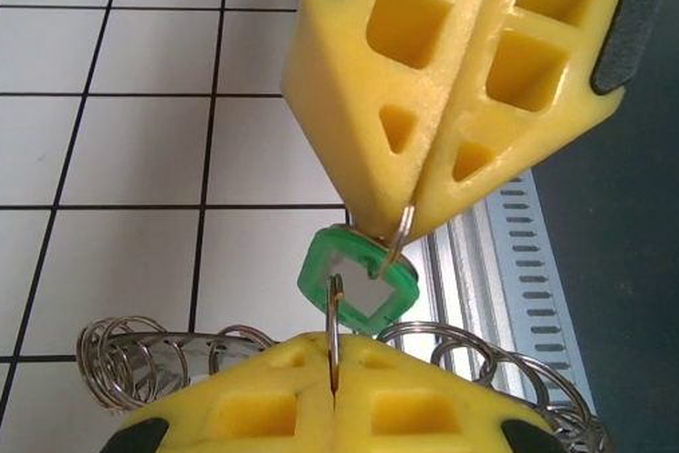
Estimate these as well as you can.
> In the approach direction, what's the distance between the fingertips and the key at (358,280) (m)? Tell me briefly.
The key at (358,280) is 0.008m ahead.
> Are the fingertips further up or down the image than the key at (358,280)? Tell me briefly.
The fingertips are further down in the image.
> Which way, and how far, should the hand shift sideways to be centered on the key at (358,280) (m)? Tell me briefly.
Close to 0.005m to the right.
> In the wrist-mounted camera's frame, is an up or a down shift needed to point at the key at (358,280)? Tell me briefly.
Up, as the camera sees it.
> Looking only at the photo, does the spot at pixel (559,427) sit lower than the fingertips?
Yes.
